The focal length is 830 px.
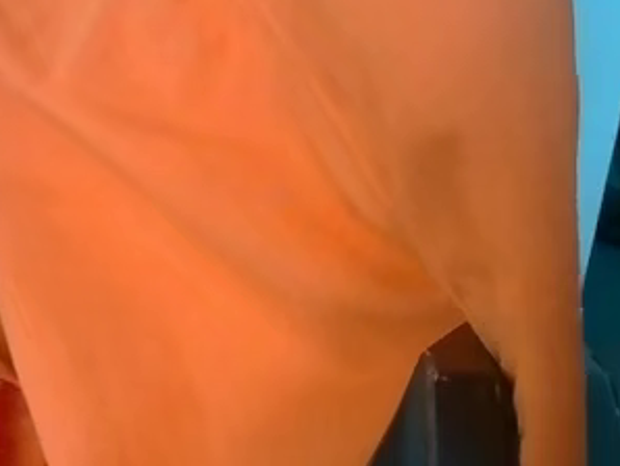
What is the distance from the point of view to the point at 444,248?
2.92 inches

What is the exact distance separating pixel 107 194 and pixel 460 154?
72mm

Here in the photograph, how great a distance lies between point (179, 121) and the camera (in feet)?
0.391

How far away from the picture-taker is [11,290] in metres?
0.135

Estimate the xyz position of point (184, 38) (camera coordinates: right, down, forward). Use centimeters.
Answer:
(-1.8, -2.7, 12.2)

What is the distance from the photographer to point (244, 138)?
112 mm

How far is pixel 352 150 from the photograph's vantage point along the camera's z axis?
0.096m

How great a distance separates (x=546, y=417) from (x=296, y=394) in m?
0.047

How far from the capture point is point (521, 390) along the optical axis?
69mm

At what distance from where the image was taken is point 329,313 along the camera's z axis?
4.14 inches

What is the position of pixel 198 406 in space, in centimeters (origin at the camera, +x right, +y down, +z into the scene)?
(-1.5, 2.4, 11.5)

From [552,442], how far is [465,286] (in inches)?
0.63

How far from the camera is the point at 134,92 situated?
0.125 meters

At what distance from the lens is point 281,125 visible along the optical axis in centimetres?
10.7

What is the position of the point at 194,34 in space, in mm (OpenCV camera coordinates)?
(-16, -28, 121)
